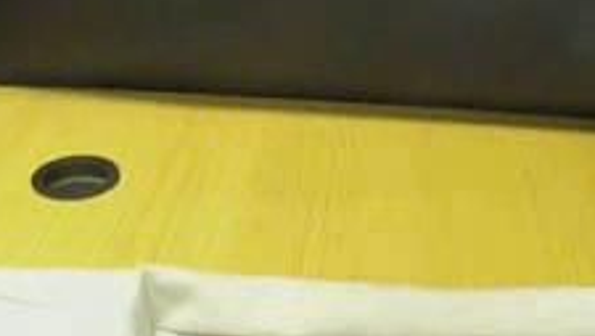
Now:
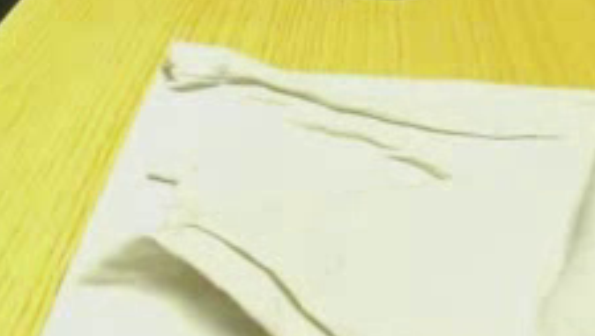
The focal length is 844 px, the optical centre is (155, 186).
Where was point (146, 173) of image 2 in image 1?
out of view
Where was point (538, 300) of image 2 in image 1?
out of view
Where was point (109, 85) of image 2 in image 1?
out of view
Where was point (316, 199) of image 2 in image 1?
out of view
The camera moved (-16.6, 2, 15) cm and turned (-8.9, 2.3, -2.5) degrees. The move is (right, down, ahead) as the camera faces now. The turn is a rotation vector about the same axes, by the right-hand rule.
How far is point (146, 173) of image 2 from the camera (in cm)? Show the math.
Match in image 1: out of view, so can't triangulate
Depth ≈ 23.6 cm
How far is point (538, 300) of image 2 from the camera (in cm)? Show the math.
Match in image 1: out of view, so can't triangulate
Depth ≈ 18.2 cm
